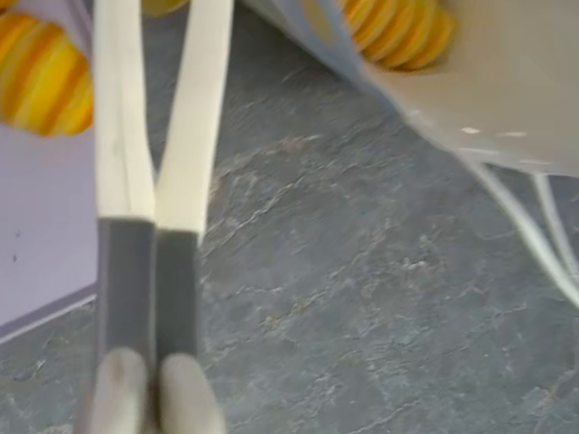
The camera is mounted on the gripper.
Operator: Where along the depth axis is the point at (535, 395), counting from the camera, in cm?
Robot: 50.5cm
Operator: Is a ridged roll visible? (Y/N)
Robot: Y
